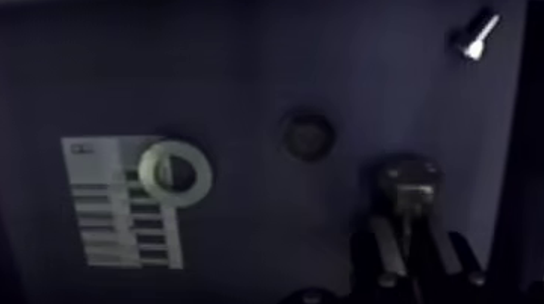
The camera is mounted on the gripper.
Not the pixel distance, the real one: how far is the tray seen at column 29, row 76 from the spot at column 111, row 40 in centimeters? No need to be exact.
3 cm
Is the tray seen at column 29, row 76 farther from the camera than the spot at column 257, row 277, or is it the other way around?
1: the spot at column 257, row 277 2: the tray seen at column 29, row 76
1
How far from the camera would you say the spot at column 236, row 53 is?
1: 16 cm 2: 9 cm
1
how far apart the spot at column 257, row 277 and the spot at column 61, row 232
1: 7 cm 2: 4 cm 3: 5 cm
1
